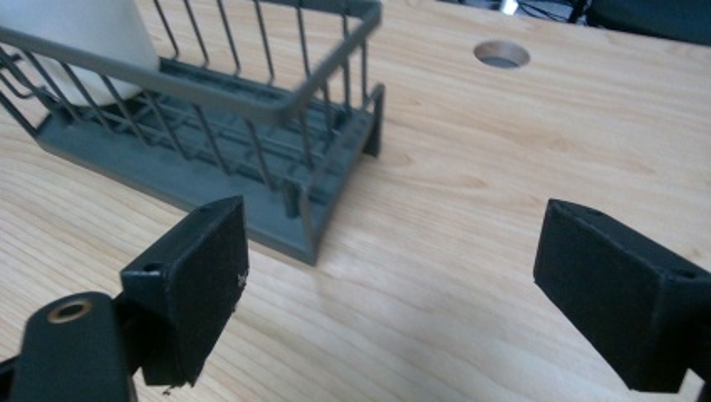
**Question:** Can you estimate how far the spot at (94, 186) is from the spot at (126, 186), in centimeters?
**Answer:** I get 2.2 cm.

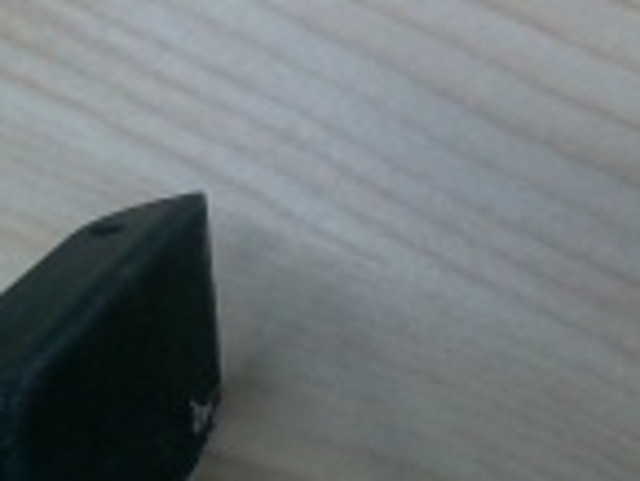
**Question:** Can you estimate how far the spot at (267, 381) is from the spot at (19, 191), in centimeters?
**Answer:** I get 4.0 cm.

